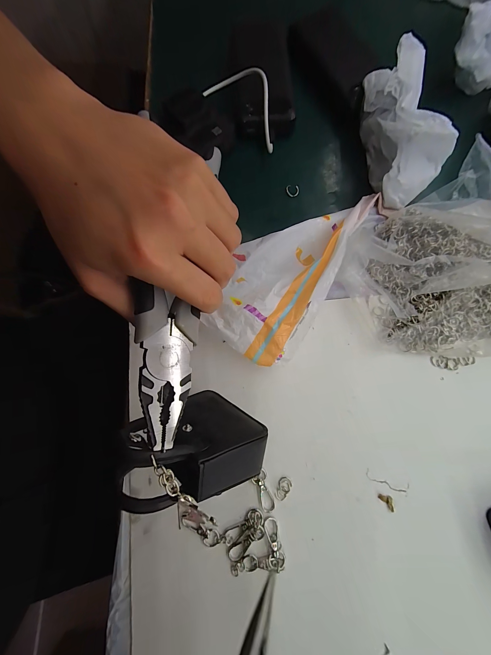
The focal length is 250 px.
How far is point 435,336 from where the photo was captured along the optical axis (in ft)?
0.831

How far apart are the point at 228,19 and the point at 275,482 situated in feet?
3.131

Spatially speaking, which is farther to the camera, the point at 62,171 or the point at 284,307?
the point at 284,307

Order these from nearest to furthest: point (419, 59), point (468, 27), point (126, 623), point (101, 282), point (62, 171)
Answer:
point (62, 171)
point (101, 282)
point (126, 623)
point (419, 59)
point (468, 27)

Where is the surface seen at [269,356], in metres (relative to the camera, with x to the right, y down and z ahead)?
(0.023, 0.028, 0.240)

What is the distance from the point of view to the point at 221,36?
648 millimetres

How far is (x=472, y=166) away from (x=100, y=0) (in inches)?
39.90

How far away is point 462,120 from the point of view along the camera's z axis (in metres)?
0.351

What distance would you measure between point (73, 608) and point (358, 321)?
4.838 feet

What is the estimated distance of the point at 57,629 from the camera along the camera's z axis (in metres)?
0.888

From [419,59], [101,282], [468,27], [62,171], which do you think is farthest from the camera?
[468,27]

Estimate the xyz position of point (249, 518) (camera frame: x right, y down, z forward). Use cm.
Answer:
(0.4, 18.0, 23.4)

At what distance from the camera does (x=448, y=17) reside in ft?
1.203

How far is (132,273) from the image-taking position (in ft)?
0.403

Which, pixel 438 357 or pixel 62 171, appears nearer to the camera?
pixel 62 171

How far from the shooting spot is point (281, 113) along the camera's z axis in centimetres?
29.3

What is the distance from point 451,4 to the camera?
0.355 metres

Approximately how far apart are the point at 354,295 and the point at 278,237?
0.108 meters

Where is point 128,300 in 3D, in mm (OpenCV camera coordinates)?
(-71, -16, 151)

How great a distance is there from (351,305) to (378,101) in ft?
0.738

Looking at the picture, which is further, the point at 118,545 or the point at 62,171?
the point at 118,545

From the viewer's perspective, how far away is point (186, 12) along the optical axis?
0.584m

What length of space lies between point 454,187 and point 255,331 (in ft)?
0.924
